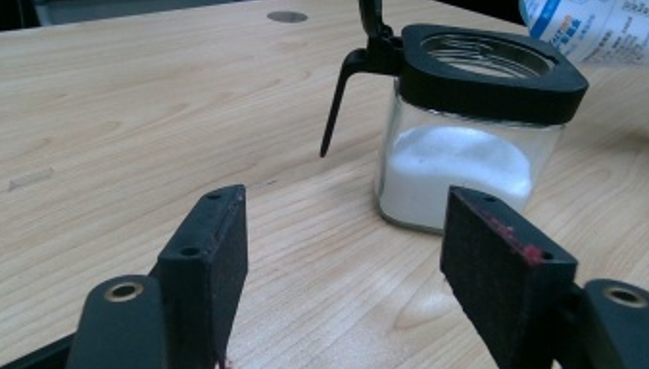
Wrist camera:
Input: Looking at this photo, what's the depth of the surface at (404,104)? Round it.
Output: Approximately 18 centimetres.
Input: How far from the surface at (404,104) is the surface at (281,314)? Round it.
Output: That's roughly 10 centimetres.
Input: what depth is the surface at (183,135) at
Round it.
Output: The depth is 27 centimetres.
Input: Give me the range from the camera to the surface at (121,166). Round it.
Output: I'd say 24 centimetres.
Input: What's the distance between the surface at (121,166) and the surface at (183,135)? Round it.
Output: Around 5 centimetres, point to point.
